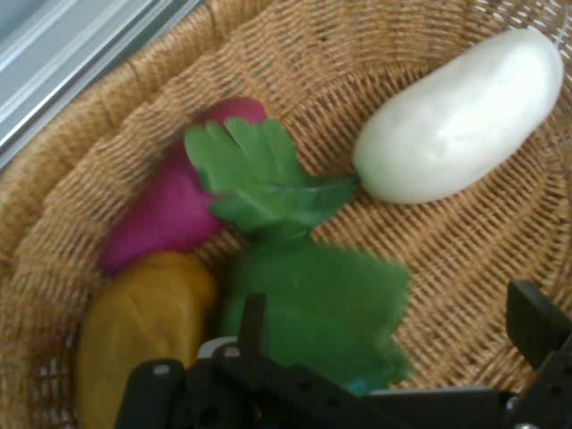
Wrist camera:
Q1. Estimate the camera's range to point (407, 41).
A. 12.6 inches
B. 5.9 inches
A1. A

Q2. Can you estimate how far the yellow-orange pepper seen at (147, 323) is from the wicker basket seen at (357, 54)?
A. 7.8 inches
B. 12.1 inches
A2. A

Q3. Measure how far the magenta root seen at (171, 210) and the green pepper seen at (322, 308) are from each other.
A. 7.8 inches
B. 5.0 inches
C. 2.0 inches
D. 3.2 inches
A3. D

